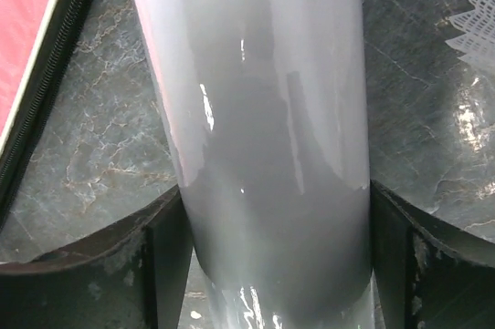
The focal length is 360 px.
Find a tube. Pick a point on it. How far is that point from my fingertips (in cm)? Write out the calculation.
Where the fingertips would meet: pixel (282, 187), depth ≈ 14.9 cm
Tube: pixel (248, 2), depth ≈ 8.1 cm
Forward = object depth − fingertip depth = 8.1 − 14.9 = -6.8 cm
Right of the fingertips ≈ -0.7 cm
Down from the fingertips ≈ -5.2 cm
Total distance = √(forward² + right² + down²) = √((-6.8)² + (-0.7)² + (-5.2)²) = 8.6 cm
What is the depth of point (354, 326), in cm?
11.8
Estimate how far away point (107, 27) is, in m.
0.161
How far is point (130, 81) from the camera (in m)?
0.168
